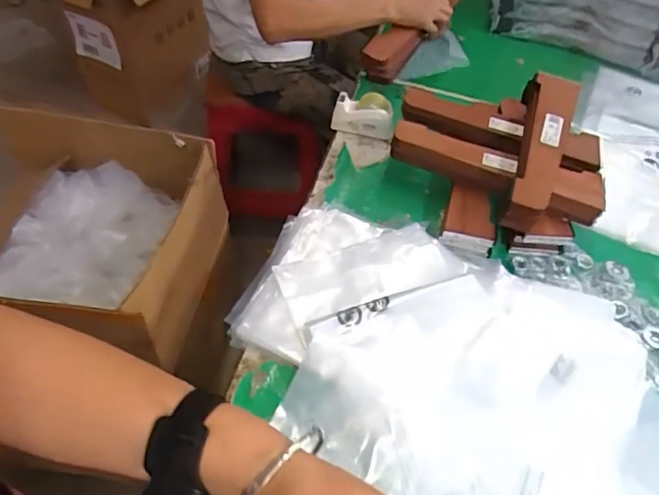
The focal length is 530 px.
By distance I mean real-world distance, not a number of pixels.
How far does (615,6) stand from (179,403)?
4.327 ft

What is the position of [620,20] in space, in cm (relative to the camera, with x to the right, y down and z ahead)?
(67.9, -52.8, 121.8)

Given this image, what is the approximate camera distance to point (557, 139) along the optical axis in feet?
2.779

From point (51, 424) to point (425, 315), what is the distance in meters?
0.508

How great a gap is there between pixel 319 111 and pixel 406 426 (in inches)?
34.88

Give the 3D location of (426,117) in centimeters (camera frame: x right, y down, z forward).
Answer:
(17.6, -23.4, 95.5)

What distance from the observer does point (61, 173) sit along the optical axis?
0.997 metres

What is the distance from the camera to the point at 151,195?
3.478 ft

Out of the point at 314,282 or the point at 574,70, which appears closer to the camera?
the point at 314,282

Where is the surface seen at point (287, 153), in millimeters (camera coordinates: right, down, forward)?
(-139, -315, 1780)

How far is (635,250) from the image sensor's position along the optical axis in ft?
2.866

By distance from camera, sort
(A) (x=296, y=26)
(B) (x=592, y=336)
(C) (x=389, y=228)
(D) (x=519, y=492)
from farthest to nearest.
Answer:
(A) (x=296, y=26)
(C) (x=389, y=228)
(B) (x=592, y=336)
(D) (x=519, y=492)

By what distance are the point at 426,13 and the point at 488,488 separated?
0.844 m

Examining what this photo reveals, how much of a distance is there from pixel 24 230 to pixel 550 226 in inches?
35.19

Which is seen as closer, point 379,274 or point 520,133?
point 379,274

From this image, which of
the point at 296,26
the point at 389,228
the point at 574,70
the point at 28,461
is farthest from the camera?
the point at 574,70

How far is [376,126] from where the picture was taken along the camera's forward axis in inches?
39.66

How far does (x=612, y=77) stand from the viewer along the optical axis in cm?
122.7

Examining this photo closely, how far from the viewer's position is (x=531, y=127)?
92.0 cm

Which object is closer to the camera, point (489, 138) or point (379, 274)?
point (379, 274)

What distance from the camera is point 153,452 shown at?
33.2cm

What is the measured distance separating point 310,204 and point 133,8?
1.090m

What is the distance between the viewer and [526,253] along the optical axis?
86.0 centimetres
